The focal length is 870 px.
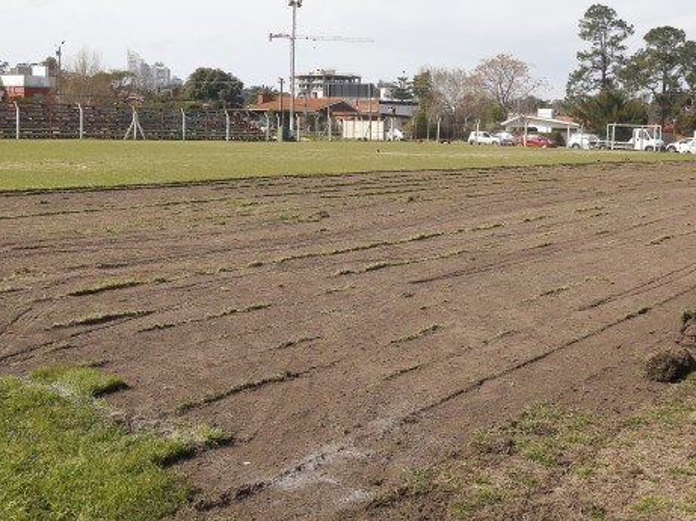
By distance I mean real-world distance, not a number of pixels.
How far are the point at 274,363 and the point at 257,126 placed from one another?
221 feet

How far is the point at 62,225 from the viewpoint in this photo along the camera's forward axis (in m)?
13.4

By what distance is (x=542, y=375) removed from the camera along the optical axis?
6.89 meters

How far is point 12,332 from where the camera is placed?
7498 millimetres

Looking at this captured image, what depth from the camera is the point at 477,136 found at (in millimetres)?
74641

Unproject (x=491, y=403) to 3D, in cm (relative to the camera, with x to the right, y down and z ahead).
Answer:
(102, 102, 619)

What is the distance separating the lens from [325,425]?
18.9 ft

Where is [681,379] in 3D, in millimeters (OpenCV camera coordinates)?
(2664, 953, 6897)

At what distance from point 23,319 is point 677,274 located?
26.3 feet

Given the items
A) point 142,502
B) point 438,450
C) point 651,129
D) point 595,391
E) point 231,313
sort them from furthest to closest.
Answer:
point 651,129, point 231,313, point 595,391, point 438,450, point 142,502

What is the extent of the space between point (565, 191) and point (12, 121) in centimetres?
3719

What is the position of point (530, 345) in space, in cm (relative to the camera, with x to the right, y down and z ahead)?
(163, 76, 776)

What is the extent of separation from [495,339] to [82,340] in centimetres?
361

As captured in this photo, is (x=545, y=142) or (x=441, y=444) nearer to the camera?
(x=441, y=444)

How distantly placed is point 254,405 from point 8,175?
16.2m

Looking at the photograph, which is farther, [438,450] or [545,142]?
[545,142]

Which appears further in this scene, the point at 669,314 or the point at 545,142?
the point at 545,142

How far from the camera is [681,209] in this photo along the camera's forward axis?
769 inches

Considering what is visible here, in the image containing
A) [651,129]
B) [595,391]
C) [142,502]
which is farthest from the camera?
[651,129]

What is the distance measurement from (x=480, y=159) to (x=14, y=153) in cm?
1853

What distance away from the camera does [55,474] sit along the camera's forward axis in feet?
15.4

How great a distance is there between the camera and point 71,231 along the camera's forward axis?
509 inches

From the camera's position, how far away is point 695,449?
5.46 m
